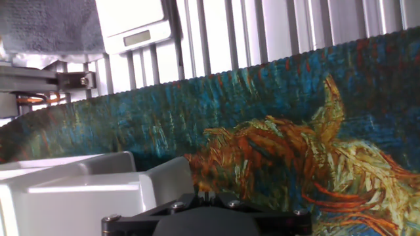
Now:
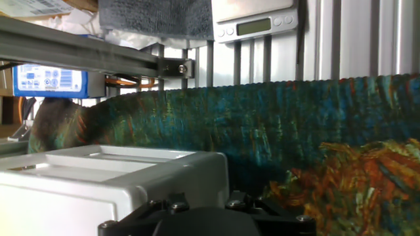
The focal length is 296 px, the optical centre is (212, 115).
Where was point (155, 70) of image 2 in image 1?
[57, 85]
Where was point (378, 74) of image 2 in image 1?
[239, 67]
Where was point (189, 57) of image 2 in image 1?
[89, 69]
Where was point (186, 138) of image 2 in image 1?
[95, 143]
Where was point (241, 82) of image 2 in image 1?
[137, 87]
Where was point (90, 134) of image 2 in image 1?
[7, 152]
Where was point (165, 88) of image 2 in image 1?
[71, 101]
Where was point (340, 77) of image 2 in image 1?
[211, 73]
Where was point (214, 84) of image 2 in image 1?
[114, 91]
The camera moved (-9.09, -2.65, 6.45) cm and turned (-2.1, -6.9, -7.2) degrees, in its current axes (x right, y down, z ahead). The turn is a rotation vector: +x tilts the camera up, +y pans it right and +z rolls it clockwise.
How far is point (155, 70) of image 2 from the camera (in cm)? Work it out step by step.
In image 1: (57, 85)
Lens distortion: small
Corrected for the turn = (57, 85) rotated by (2.1, 6.9, 7.2) degrees = (104, 60)
Disparity in x = 104 - 155 = -51 px
Pixels from centre = 104 - 212 = -108 px
Depth = (focal length * move right - pixels from centre * move ahead) / disparity = (296 * (-9.09) - (-108) * 6.45) / (-51) = (-2690.64 - (-696.6)) / (-51) = -1994.04 / (-51) = 39.1 cm
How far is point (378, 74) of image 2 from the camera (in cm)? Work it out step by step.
In image 1: (239, 67)
Lens distortion: small
Corrected for the turn = (239, 67) rotated by (2.1, 6.9, 7.2) degrees = (282, 61)
Disparity in x = 282 - 378 = -96 px
Pixels from centre = 282 - 212 = 70 px
Depth = (focal length * move right - pixels from centre * move ahead) / disparity = (296 * (-9.09) - 70 * 6.45) / (-96) = (-2690.64 - 451.5) / (-96) = -3142.14 / (-96) = 32.7 cm
